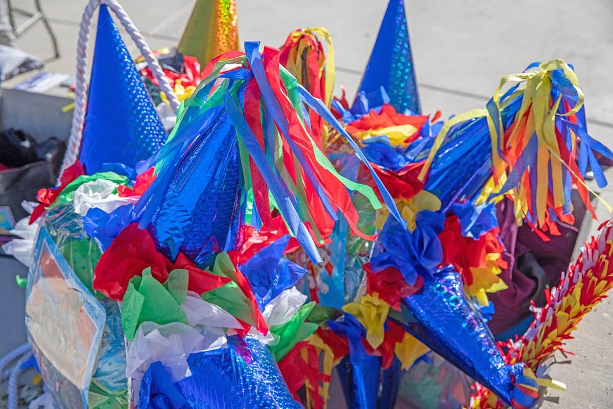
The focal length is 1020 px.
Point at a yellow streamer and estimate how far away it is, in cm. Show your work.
Position in the image: (328, 61)
Edges: (321, 27), (329, 107)
Span in pixels = sqrt((329 - 321)**2 + (107 - 27)**2) = 80 px
Physical span ~ 12.1 cm
Depth = focal length * physical span / span in pixels = 1020 * 12.1 / 80 = 154.3 cm
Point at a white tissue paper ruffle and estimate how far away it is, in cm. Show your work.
Position in the image: (98, 197)
Edges: (72, 197), (139, 196)
Span in pixels = sqrt((139 - 72)**2 + (197 - 196)**2) = 67 px
Physical span ~ 9.0 cm
Depth = focal length * physical span / span in pixels = 1020 * 9.0 / 67 = 137.0 cm
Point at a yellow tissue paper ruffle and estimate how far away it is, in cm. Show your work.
Position in the image: (410, 208)
Edges: (374, 222), (438, 199)
Span in pixels = sqrt((438 - 374)**2 + (222 - 199)**2) = 68 px
Physical span ~ 9.8 cm
Depth = focal length * physical span / span in pixels = 1020 * 9.8 / 68 = 147.0 cm
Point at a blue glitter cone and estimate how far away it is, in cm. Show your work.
Position in the image: (117, 107)
Edges: (104, 6), (124, 164)
Span in pixels = sqrt((124 - 104)**2 + (164 - 6)**2) = 159 px
Physical span ~ 23.0 cm
Depth = focal length * physical span / span in pixels = 1020 * 23.0 / 159 = 147.5 cm
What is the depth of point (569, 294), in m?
1.42
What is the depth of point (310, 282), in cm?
155.0
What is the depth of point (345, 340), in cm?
155.5
